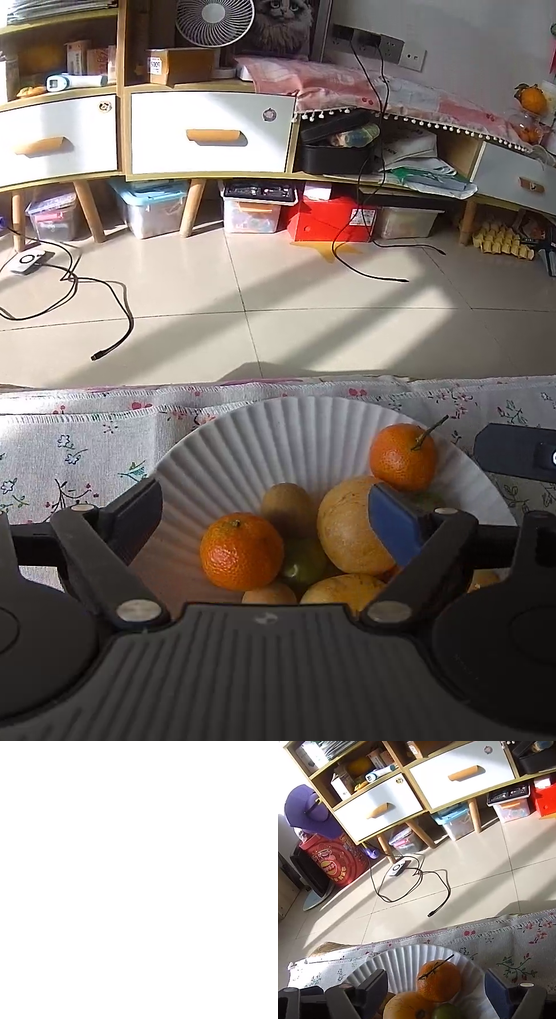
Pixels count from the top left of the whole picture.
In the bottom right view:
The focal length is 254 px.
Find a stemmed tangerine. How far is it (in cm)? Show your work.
Location: (439, 979)
Endpoints: (416, 987), (461, 975)
Apparent size = √((461 − 416)² + (987 − 975)²) = 47 px
Physical size ≈ 3.8 cm
Depth = focal length × physical size ÷ apparent size = 254 × 3.8 ÷ 47 = 20.5 cm
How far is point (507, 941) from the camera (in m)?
0.25
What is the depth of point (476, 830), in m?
1.04
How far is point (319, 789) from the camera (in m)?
0.91
